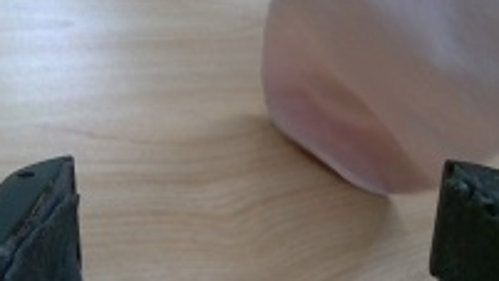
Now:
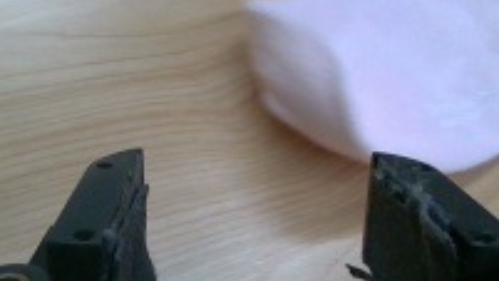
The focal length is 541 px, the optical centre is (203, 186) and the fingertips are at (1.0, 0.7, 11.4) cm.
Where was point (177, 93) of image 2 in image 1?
[182, 197]
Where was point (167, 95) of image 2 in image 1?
[173, 198]
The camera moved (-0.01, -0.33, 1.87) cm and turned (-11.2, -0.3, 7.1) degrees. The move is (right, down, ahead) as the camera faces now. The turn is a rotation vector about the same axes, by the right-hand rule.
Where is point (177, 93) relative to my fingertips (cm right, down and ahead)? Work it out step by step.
In image 1: (182, 197)
Lens distortion: small
Corrected for the turn = (182, 197) rotated by (11.2, 0.3, -7.1) degrees = (179, 93)
Parallax in x = 179 - 177 = 2 px, too small to triangulate
Estimated depth ≈ 15.7 cm
Right of the camera = (x - centre x) * depth / focal length = (177 - 203) * 15.7 / 541 = -0.8 cm
Down from the camera = (y - centre y) * depth / focal length = (93 - 186) * 15.7 / 541 = -2.7 cm
Offset = (right, down, depth) - fingertips = (-0.8, -2.7, 15.7) - (1.0, 0.7, 11.4) = (-1.8, -3.4, 4.3) cm
Between the fingers? no
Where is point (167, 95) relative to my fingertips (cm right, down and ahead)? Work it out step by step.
In image 1: (173, 198)
Lens distortion: small
Corrected for the turn = (173, 198) rotated by (11.2, 0.3, -7.1) degrees = (171, 95)
Parallax in x = 171 - 167 = 4 px, too small to triangulate
Estimated depth ≈ 15.6 cm
Right of the camera = (x - centre x) * depth / focal length = (167 - 203) * 15.6 / 541 = -1.0 cm
Down from the camera = (y - centre y) * depth / focal length = (95 - 186) * 15.6 / 541 = -2.6 cm
Offset = (right, down, depth) - fingertips = (-1.0, -2.6, 15.6) - (1.0, 0.7, 11.4) = (-2.0, -3.3, 4.2) cm
Between the fingers? no
